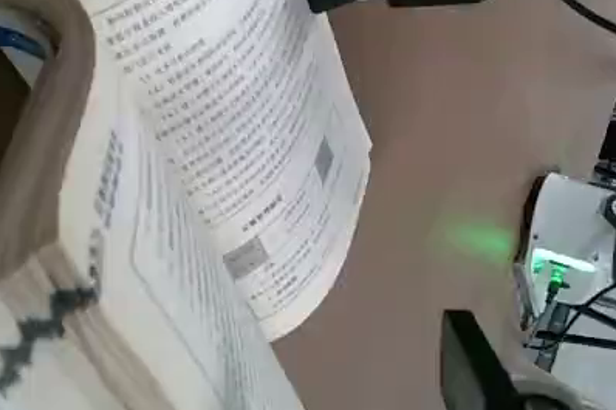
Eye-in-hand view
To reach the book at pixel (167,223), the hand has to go left.
